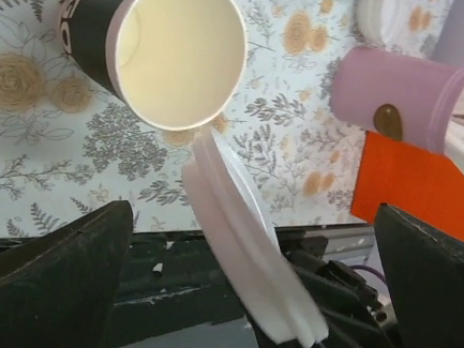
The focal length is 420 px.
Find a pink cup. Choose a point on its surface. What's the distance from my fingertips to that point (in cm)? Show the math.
Where the fingertips would meet: at (253, 214), depth ≈ 14.9 cm
Pink cup: at (395, 95), depth ≈ 48.7 cm
Forward = object depth - fingertip depth = 48.7 - 14.9 = 33.8 cm
Right of the fingertips ≈ 16.2 cm
Down from the fingertips ≈ -9.7 cm
Distance = √(forward² + right² + down²) = √(33.8² + 16.2² + (-9.7)²) = 38.7 cm
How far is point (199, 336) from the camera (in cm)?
53.2
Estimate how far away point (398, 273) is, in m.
0.127
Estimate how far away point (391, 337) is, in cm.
20.5
